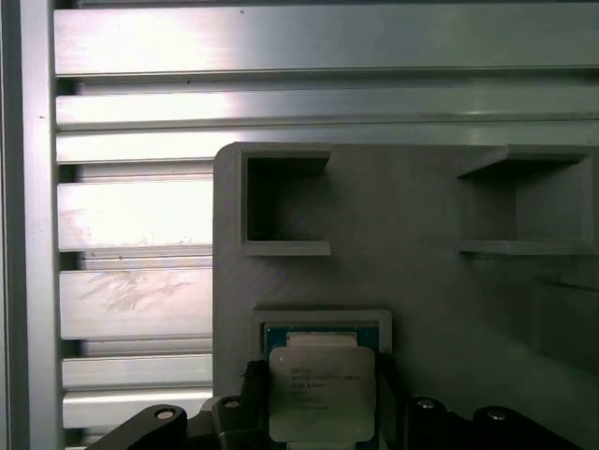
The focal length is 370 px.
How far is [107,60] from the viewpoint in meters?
0.17

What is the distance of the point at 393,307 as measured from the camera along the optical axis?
0.16 meters

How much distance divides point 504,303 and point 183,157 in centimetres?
15.9

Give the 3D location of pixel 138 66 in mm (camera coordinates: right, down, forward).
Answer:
(-73, -75, 169)

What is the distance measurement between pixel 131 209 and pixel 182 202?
0.94 inches

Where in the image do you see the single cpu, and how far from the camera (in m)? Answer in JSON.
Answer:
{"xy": [320, 395], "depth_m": 0.148}

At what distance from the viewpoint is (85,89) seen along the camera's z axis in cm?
17.1

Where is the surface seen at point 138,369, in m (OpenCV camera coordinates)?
(-0.073, 0.064, 0.168)

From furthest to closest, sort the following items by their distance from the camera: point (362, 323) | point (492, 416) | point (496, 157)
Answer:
point (362, 323) > point (496, 157) > point (492, 416)

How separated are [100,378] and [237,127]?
0.429 feet

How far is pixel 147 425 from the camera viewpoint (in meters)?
0.10

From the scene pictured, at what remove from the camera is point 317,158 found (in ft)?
0.42

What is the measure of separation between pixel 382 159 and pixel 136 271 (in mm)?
122

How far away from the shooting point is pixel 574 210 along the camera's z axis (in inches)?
5.18

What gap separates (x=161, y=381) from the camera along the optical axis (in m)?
0.17

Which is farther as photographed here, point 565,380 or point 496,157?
point 565,380

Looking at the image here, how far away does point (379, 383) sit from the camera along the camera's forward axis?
144 millimetres

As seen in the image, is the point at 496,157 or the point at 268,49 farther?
the point at 268,49
